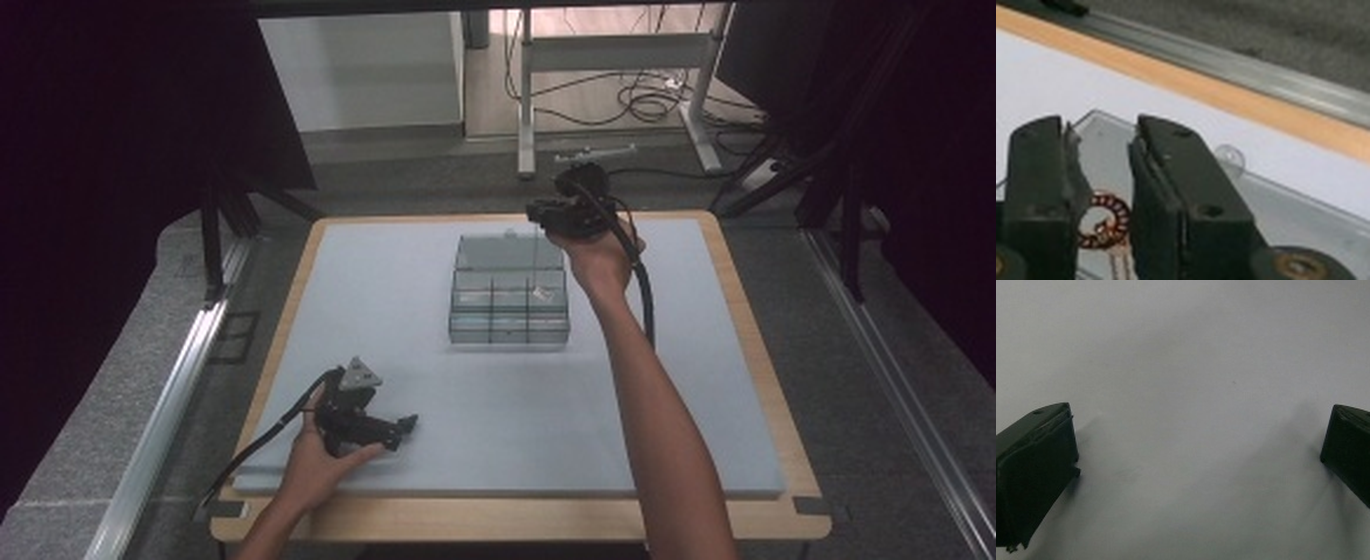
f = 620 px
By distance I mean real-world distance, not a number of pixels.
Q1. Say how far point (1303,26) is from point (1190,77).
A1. The straight-line distance between point (1303,26) and point (1190,77) is 3.6 feet.

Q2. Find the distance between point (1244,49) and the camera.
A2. In this image, the depth of point (1244,49) is roughly 4.7 feet.

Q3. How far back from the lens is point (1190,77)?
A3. The camera sees point (1190,77) at a depth of 1.4 feet.

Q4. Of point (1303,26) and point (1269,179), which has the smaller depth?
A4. Between point (1303,26) and point (1269,179), the one that comes first in depth is point (1269,179).

